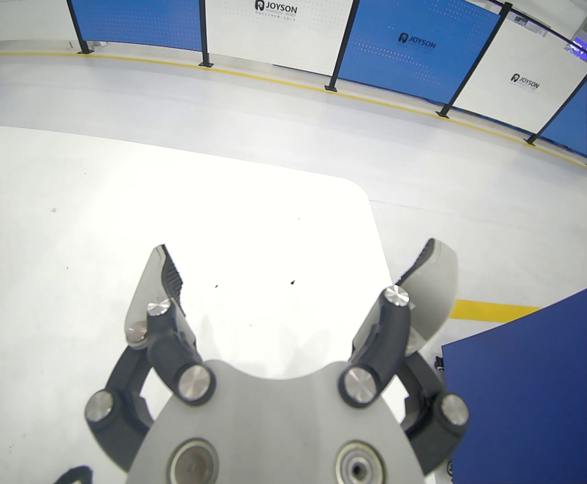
Which is farther out, the point at (46, 140) or the point at (168, 113)? Tell me briefly.
=> That would be the point at (168, 113).
Is the point at (478, 164) farther from the camera than the point at (274, 78), or is it the other way around? Tell me briefly.
=> The point at (274, 78) is farther.
The point at (478, 164) from the point at (497, 78), distance? (Unit: meters) Tell me briefly.
=> They're about 1.20 meters apart.
What's the depth to the point at (497, 78)? (Unit: meters) Tell me briefly.
=> Roughly 2.13 meters.
